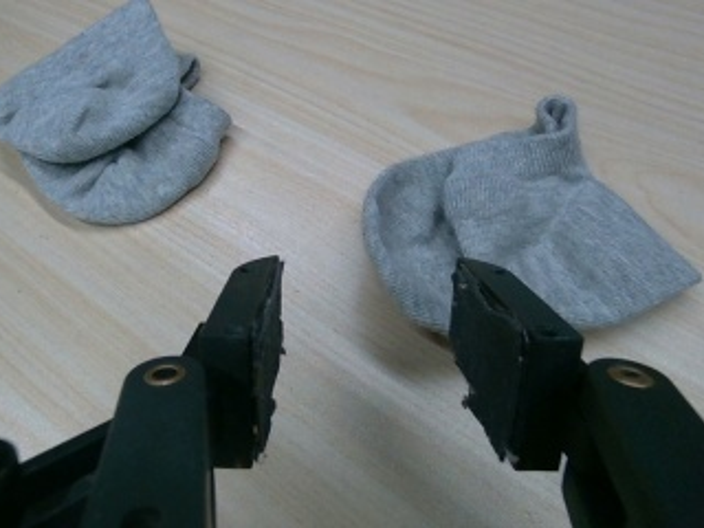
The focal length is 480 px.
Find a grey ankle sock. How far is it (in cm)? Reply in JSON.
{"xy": [97, 93], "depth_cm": 18.4}
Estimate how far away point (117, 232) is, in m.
0.169
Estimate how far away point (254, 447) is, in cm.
7.5
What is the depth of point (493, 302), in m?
0.081
